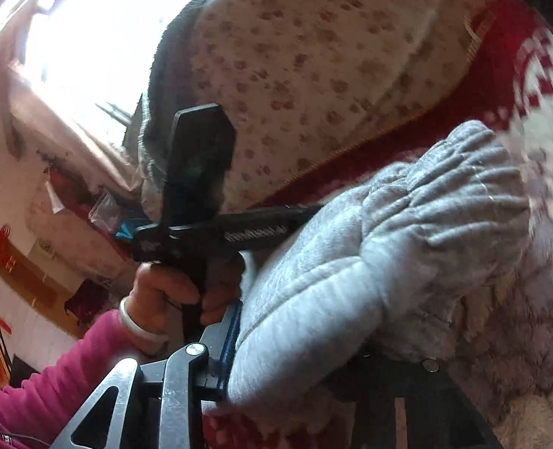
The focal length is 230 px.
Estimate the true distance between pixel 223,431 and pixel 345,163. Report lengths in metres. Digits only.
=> 0.431
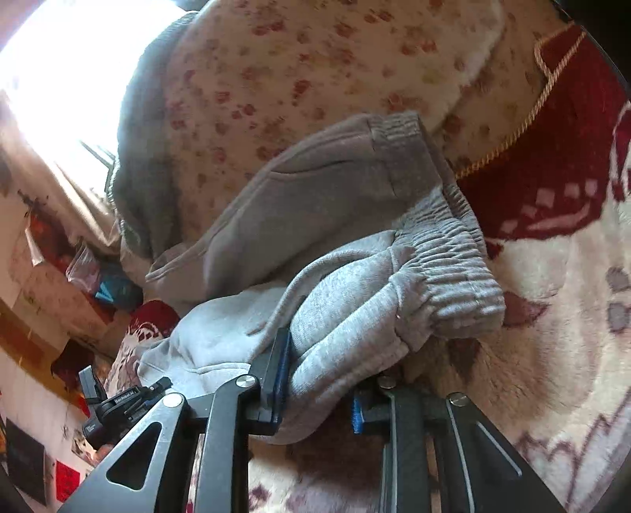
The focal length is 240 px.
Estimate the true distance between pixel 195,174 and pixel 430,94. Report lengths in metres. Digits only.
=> 0.422
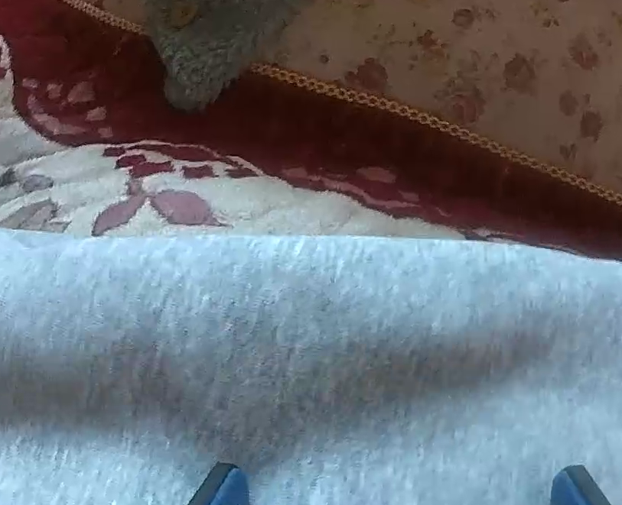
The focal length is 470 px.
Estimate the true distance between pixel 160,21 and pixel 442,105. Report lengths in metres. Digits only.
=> 0.243
